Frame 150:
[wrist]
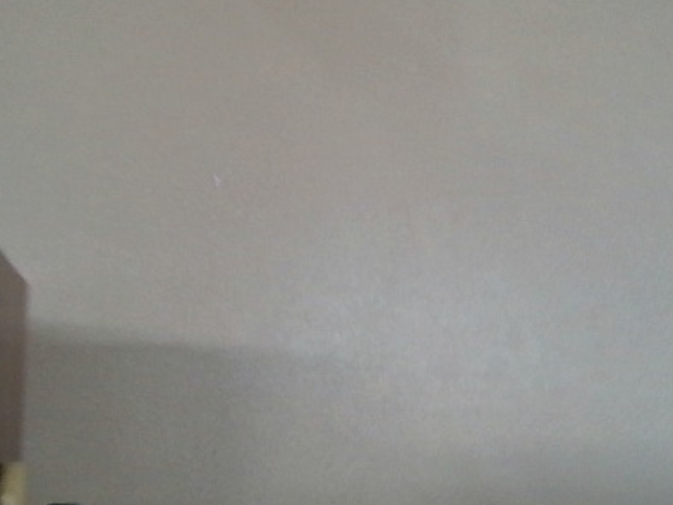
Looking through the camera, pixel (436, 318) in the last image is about 39.0cm away.
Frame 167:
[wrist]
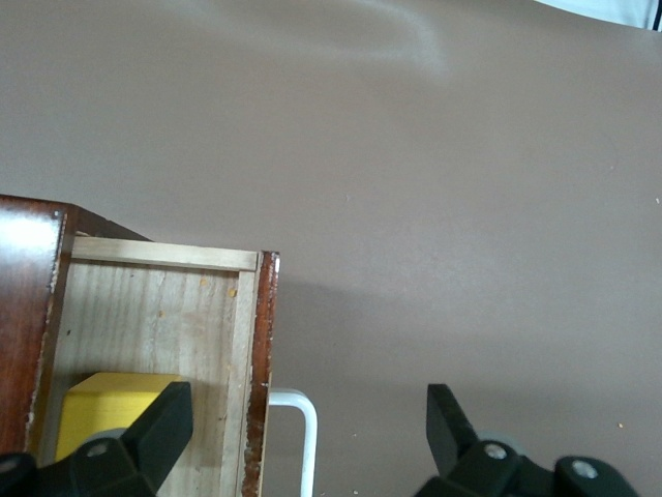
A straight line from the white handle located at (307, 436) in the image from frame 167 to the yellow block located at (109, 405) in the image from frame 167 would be 10.8cm long.
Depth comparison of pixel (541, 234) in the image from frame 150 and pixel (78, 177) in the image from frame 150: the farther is pixel (541, 234) in the image from frame 150.
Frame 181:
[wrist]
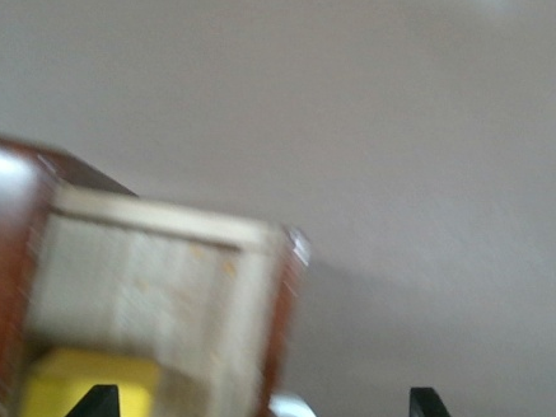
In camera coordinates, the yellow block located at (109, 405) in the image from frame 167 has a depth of 19.9cm.
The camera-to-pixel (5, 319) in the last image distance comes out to 16.3cm.
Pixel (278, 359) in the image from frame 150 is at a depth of 36.0cm.
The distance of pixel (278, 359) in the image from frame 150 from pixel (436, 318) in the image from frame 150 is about 9.7cm.
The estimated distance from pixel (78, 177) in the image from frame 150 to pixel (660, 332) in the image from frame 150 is 36.5cm.
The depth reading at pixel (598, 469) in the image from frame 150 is 39.7cm.
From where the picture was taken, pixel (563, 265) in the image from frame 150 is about 42.0cm away.
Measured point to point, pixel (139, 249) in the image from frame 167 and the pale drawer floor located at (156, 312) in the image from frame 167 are 5.6cm apart.
